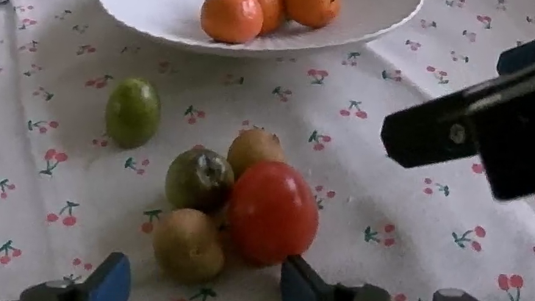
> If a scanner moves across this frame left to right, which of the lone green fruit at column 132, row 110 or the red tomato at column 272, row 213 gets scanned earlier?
The lone green fruit
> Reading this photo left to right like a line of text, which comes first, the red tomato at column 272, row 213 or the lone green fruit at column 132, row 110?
The lone green fruit
